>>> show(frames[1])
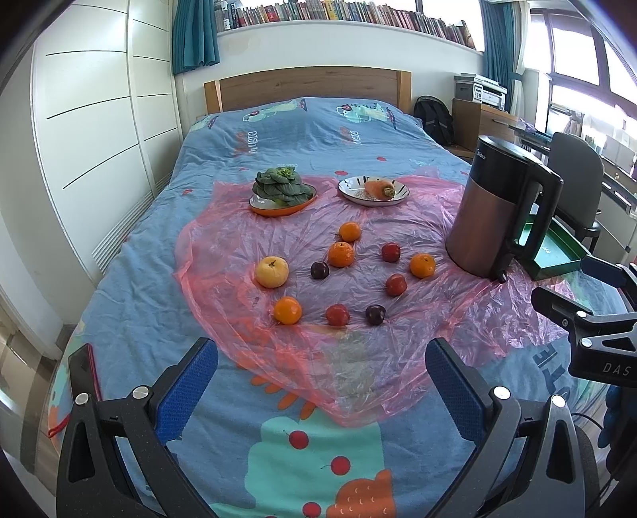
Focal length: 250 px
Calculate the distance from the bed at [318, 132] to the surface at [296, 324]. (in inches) 42.1 in
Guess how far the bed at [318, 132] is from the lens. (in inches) 42.7 in
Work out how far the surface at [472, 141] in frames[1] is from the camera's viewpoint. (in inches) 58.0 in
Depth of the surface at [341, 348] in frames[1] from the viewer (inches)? 11.6 in
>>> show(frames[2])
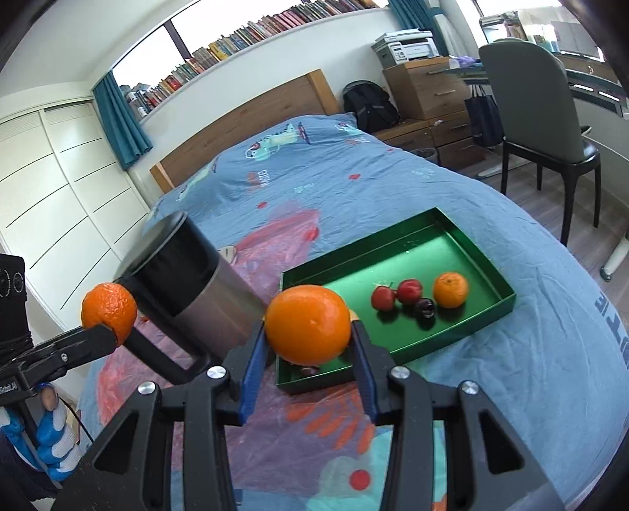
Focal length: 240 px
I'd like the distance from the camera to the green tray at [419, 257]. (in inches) 13.4 in
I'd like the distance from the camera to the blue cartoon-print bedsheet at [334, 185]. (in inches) 29.0 in
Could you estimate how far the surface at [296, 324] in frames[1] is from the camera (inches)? 13.0 in
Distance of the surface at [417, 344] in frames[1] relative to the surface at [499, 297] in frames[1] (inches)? 7.0 in
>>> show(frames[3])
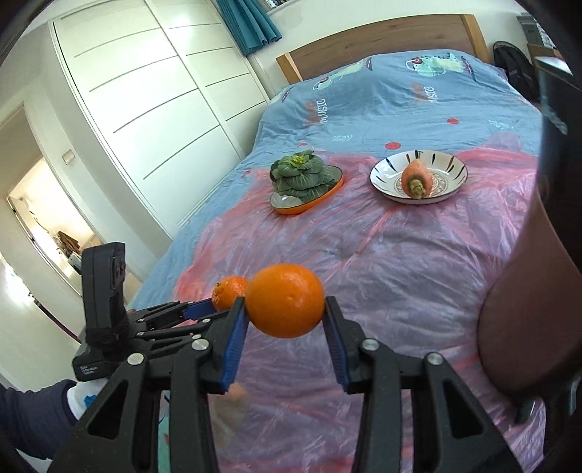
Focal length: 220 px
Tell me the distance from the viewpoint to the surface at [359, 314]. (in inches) 9.1 in
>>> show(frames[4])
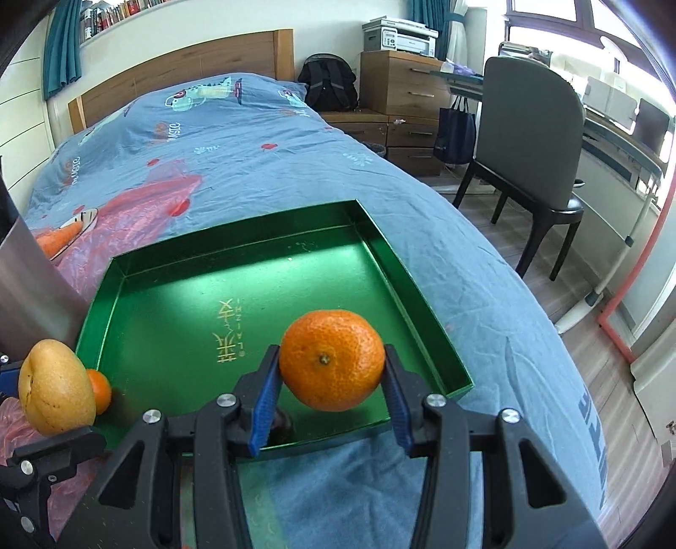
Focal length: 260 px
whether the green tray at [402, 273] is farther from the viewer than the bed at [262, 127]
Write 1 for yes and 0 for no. 0
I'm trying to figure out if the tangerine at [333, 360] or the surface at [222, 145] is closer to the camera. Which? the tangerine at [333, 360]
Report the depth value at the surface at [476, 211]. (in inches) 51.5 in
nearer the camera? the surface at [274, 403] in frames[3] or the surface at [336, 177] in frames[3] the surface at [274, 403] in frames[3]
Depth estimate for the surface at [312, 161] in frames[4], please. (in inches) 17.9 in
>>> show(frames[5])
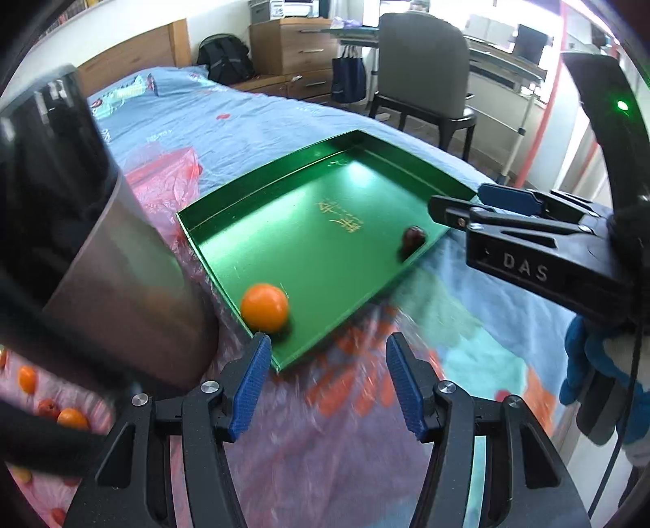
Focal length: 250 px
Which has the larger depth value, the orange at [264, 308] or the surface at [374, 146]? the surface at [374, 146]
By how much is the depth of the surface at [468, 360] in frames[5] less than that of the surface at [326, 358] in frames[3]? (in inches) 1.2 in
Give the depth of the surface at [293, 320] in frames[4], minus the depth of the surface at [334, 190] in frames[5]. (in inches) -4.0 in
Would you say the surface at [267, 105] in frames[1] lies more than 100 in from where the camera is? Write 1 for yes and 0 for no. 0
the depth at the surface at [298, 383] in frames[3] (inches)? 8.1 in
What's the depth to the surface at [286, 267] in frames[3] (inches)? 4.2 in
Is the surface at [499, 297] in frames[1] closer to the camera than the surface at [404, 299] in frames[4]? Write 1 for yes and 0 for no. 0
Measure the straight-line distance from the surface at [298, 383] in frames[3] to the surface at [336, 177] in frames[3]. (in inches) 15.3 in
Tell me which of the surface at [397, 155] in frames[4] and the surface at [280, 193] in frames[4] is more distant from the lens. the surface at [397, 155] in frames[4]
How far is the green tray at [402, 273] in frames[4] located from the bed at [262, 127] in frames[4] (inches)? 30.4 in
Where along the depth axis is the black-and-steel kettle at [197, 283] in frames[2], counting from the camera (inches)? 9.9 in
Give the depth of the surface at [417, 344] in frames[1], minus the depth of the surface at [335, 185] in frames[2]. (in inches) -17.5 in
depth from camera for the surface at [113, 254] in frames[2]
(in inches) 51.1 in
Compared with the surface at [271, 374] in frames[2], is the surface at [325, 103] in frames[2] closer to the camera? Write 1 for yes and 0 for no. 0
